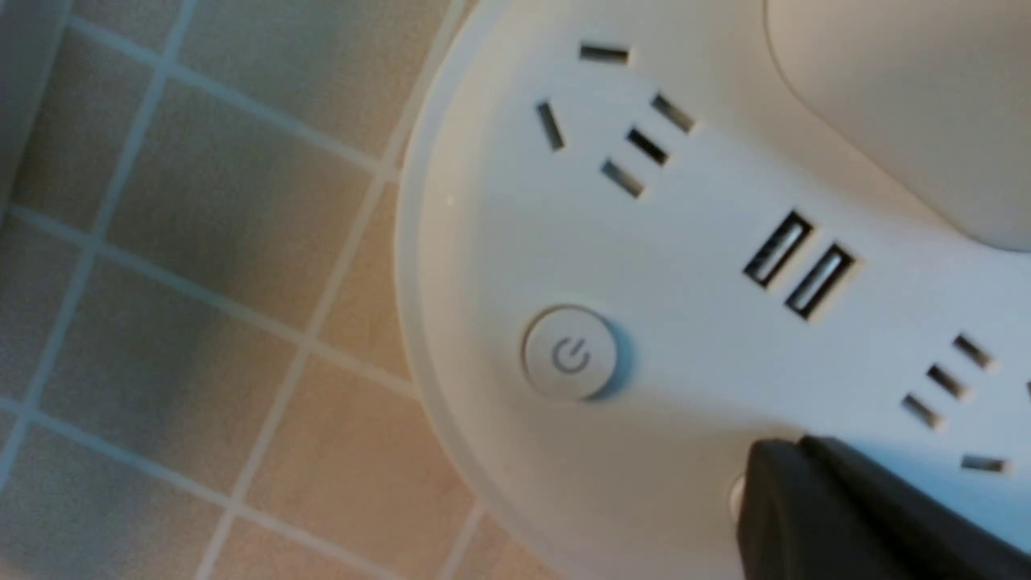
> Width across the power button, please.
approx. 1.5 cm
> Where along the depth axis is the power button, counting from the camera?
approx. 12.0 cm
